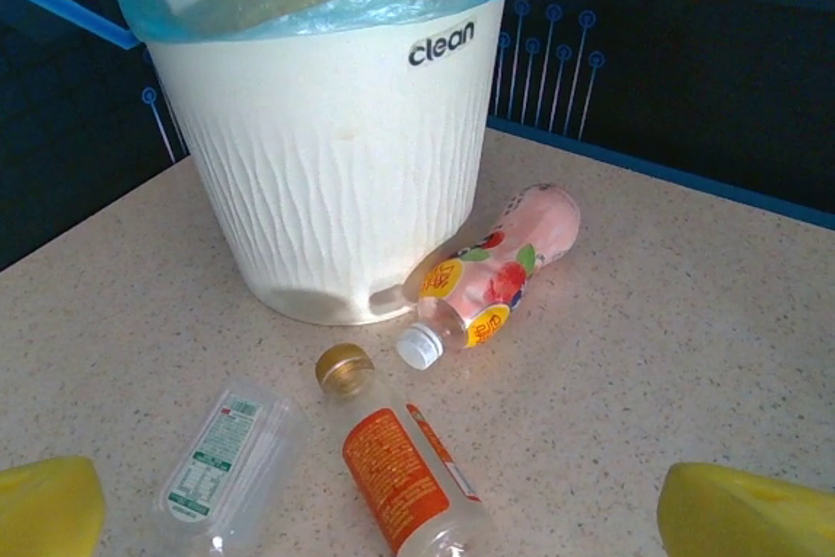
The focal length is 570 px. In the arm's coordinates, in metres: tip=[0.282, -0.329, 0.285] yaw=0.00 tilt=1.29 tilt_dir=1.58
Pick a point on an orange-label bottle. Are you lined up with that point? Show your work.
Orange-label bottle: at (405, 481)
Spot straight below the gripper: below the image
Error right in the image ≈ 0.005 m
Error up in the image ≈ 0.111 m
Image right, in the arm's axes = (cos(yaw), sin(yaw)) = (cos(0.00), sin(0.00)) = (1.000, 0.000)
Image up, in the arm's axes = (-sin(yaw), cos(yaw)) = (0.000, 1.000)
Move = error right * image right + error up * image up = 0.005 * (1.000, 0.000) + 0.111 * (0.000, 1.000) = (0.005, 0.111) m
New position = tip + move = (0.282, -0.329) + (0.005, 0.111) = (0.287, -0.218) m
Distance to move = sqrt(0.005^2 + 0.111^2) = 0.111 m
Lined up (within 0.02 m)? 0.111 >= 0.02, so no
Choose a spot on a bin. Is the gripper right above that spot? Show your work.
Bin: at (340, 182)
Spot straight below the gripper: below the image
Error right in the image ≈ -0.031 m
Error up in the image ≈ 0.269 m
Image right, in the arm's axes = (cos(yaw), sin(yaw)) = (cos(0.00), sin(0.00)) = (1.000, 0.000)
Image up, in the arm's axes = (-sin(yaw), cos(yaw)) = (0.000, 1.000)
Move = error right * image right + error up * image up = -0.031 * (1.000, 0.000) + 0.269 * (0.000, 1.000) = (-0.031, 0.269) m
New position = tip + move = (0.282, -0.329) + (-0.031, 0.269) = (0.251, -0.060) m
Distance to move = sqrt((-0.031)^2 + 0.269^2) = 0.271 m
Lined up (within 0.02 m)? 0.271 >= 0.02, so no
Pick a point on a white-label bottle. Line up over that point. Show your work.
White-label bottle: at (216, 474)
Spot straight below the gripper: below the image
Error right in the image ≈ -0.103 m
Error up in the image ≈ 0.116 m
Image right, in the arm's axes = (cos(yaw), sin(yaw)) = (cos(0.00), sin(0.00)) = (1.000, 0.000)
Image up, in the arm's axes = (-sin(yaw), cos(yaw)) = (0.000, 1.000)
Move = error right * image right + error up * image up = -0.103 * (1.000, 0.000) + 0.116 * (0.000, 1.000) = (-0.103, 0.116) m
New position = tip + move = (0.282, -0.329) + (-0.103, 0.116) = (0.179, -0.213) m
Distance to move = sqrt((-0.103)^2 + 0.116^2) = 0.155 m
Lined up before the move (within 0.02 m)? 0.155 >= 0.02, so no
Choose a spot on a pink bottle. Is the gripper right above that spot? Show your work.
Pink bottle: at (507, 270)
Spot straight below the gripper: below the image
Error right in the image ≈ 0.088 m
Error up in the image ≈ 0.277 m
Image right, in the arm's axes = (cos(yaw), sin(yaw)) = (cos(0.00), sin(0.00)) = (1.000, 0.000)
Image up, in the arm's axes = (-sin(yaw), cos(yaw)) = (0.000, 1.000)
Move = error right * image right + error up * image up = 0.088 * (1.000, 0.000) + 0.277 * (0.000, 1.000) = (0.088, 0.277) m
New position = tip + move = (0.282, -0.329) + (0.088, 0.277) = (0.370, -0.052) m
Distance to move = sqrt(0.088^2 + 0.277^2) = 0.291 m
Lined up (within 0.02 m)? 0.291 >= 0.02, so no
